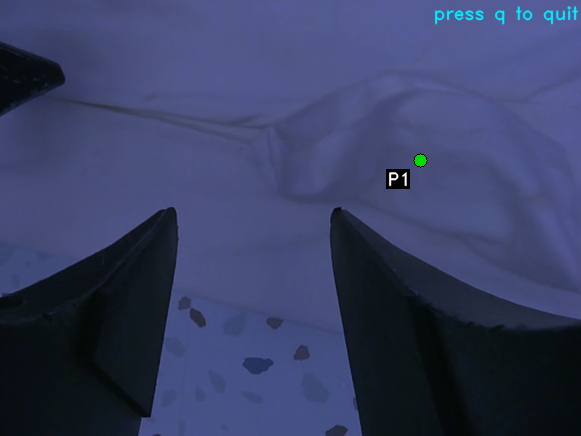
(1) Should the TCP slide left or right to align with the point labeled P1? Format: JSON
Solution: {"result": "right"}
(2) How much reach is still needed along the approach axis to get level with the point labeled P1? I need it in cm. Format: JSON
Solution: {"result_cm": 8.3}
